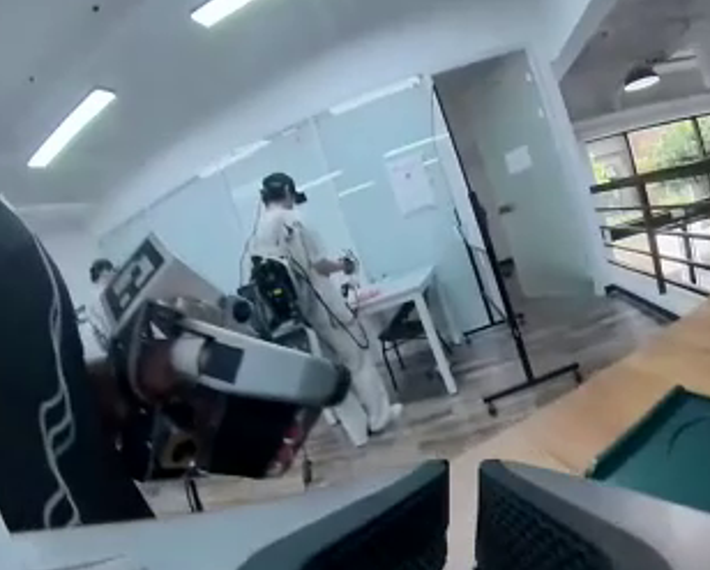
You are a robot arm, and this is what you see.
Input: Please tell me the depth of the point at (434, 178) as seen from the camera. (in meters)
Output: That's 2.91 meters.
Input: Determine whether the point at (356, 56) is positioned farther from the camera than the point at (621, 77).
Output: no
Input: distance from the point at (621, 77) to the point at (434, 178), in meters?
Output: My estimate is 3.35 meters.
